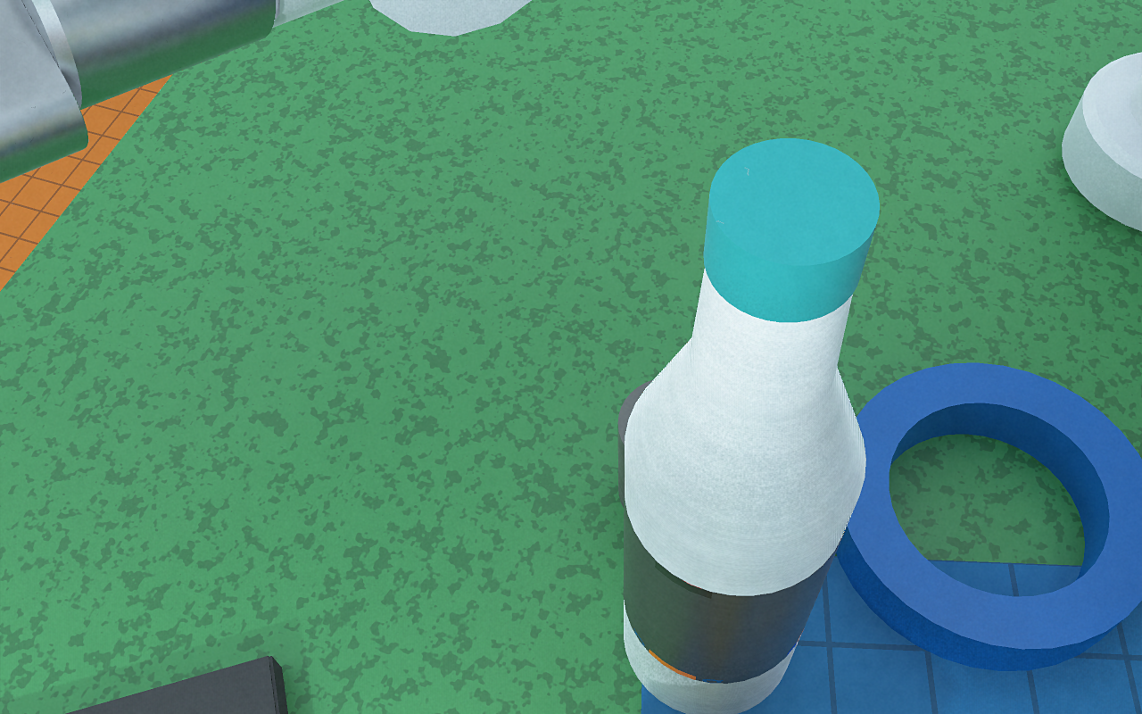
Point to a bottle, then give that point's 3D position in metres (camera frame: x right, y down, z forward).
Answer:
[748, 435], at (0.038, 0.017, 0.231)

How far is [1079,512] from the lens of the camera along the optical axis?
1.328ft

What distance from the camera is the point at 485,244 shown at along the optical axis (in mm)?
488

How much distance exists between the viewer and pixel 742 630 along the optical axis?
29.5 centimetres

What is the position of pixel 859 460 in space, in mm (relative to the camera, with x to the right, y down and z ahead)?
(69, 25, 259)

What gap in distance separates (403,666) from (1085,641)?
0.232 meters

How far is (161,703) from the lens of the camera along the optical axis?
36.6cm

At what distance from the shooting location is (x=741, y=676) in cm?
33.1

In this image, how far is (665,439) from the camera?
0.816 ft

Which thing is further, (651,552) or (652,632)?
(652,632)

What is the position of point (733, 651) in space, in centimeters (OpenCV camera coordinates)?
(4.7, 8.4, 30.9)

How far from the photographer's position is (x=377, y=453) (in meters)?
0.431

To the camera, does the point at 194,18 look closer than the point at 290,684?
Yes

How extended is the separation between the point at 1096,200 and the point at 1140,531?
0.171m

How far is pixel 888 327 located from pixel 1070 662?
14.8 centimetres

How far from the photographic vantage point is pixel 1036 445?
1.354 ft

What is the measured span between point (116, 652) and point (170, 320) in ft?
0.484

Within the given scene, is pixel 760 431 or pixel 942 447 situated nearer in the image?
pixel 760 431
